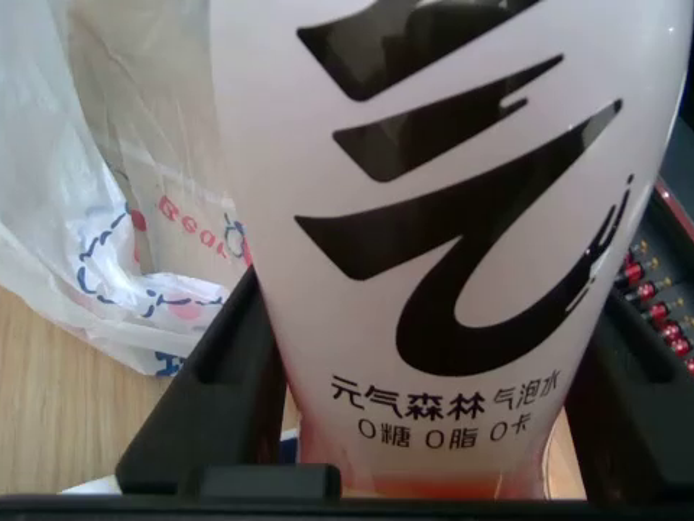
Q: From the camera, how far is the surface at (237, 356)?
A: 3.4 inches
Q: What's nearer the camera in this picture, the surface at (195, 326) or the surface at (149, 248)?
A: The surface at (195, 326)
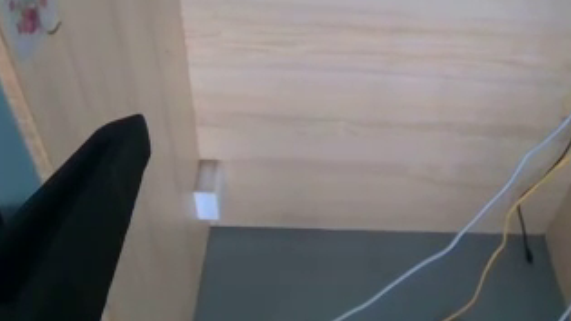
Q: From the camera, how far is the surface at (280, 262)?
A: 49.0 inches
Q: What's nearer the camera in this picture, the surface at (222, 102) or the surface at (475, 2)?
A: The surface at (475, 2)
